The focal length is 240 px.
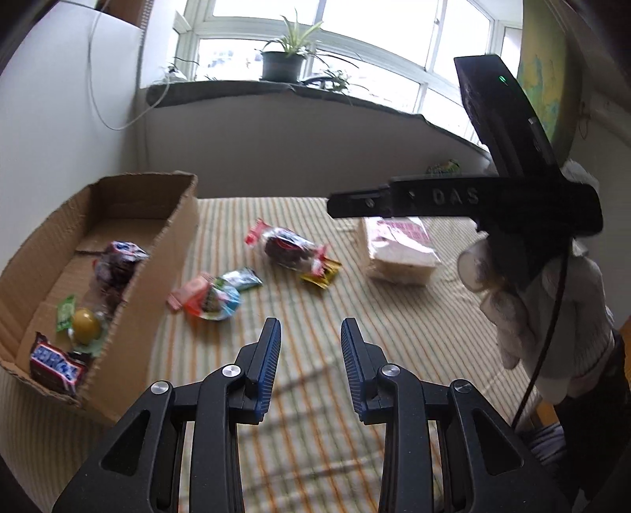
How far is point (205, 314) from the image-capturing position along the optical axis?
0.508ft

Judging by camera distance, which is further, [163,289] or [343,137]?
[343,137]

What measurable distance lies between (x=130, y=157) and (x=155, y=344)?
1.943 ft

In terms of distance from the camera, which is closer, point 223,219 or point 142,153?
point 223,219

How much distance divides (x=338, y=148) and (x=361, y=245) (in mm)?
542

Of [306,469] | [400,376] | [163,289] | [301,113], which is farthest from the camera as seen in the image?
[301,113]

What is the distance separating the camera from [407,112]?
65.2 cm

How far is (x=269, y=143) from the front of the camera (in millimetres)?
623

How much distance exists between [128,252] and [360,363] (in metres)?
0.164

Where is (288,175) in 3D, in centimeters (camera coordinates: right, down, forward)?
(-6.8, -26.5, 70.6)

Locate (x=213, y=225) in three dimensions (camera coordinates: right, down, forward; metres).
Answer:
(-0.109, -0.040, 0.255)

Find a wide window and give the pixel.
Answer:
(355, 51)

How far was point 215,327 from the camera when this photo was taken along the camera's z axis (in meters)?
0.161

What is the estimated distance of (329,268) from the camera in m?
0.225

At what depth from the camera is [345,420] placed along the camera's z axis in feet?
0.410

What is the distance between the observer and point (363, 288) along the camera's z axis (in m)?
0.223

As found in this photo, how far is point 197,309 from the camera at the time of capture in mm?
158

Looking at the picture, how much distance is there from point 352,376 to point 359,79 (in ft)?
5.146
